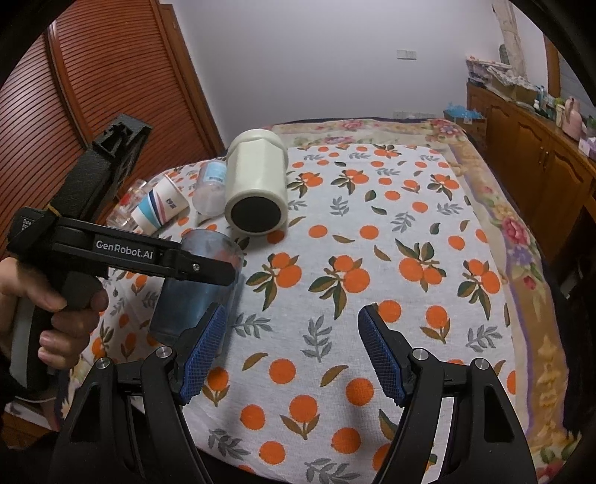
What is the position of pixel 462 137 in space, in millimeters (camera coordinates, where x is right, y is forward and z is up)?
(861, 817, 552)

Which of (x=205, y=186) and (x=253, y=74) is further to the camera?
(x=253, y=74)

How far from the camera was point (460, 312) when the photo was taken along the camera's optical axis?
0.151m

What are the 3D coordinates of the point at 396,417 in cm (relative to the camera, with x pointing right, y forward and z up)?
(7.3, 11.5, -11.9)

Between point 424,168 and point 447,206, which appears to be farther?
point 424,168

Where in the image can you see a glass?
(127, 209)

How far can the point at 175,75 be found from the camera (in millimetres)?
912

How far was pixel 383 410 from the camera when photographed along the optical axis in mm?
121

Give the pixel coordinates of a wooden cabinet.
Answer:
[540,142]

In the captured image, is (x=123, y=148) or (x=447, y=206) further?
(x=447, y=206)

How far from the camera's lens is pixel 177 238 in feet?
1.006

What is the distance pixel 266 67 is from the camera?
1.637m

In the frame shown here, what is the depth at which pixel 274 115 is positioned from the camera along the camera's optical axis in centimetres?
202.5

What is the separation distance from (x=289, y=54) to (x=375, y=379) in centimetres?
226.3

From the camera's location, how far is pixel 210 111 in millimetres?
2057

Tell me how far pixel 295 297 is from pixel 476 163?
3.235ft

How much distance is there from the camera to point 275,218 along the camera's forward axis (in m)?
0.248

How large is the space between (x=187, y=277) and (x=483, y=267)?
26.4 centimetres

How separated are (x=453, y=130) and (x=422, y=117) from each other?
102.8 centimetres
